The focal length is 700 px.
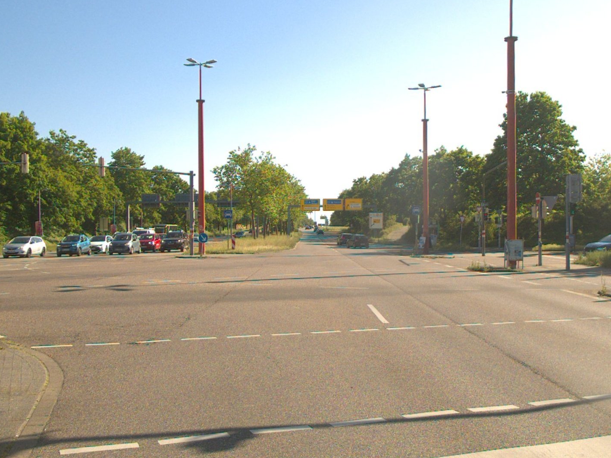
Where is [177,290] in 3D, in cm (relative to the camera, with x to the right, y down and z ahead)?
(-342, 156, 1860)

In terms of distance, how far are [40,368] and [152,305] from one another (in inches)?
261

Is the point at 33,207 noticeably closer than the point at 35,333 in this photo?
No

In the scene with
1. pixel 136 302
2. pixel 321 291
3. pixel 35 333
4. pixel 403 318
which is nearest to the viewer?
pixel 35 333

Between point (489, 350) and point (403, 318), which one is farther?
point (403, 318)

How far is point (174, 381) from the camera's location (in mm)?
7410

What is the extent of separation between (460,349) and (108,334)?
5414 mm

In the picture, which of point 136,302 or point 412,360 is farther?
point 136,302

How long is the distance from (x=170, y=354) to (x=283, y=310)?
16.8 ft

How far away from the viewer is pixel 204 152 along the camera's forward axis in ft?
157

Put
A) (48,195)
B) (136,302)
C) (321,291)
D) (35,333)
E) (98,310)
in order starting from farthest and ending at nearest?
(48,195) → (321,291) → (136,302) → (98,310) → (35,333)

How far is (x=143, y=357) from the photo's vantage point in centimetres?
885

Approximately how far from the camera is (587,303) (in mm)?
16009

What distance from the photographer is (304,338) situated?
10445 mm

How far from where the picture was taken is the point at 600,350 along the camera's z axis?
9.52 meters

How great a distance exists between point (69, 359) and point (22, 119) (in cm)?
6238

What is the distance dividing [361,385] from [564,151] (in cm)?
6687

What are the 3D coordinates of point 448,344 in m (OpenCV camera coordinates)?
(2.06, 1.59, 10.01)

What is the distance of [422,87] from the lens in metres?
54.7

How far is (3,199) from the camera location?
228ft

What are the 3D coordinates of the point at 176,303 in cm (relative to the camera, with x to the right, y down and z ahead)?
(-285, 156, 1539)

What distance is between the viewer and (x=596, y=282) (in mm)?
22026

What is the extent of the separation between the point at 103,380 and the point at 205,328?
13.7ft
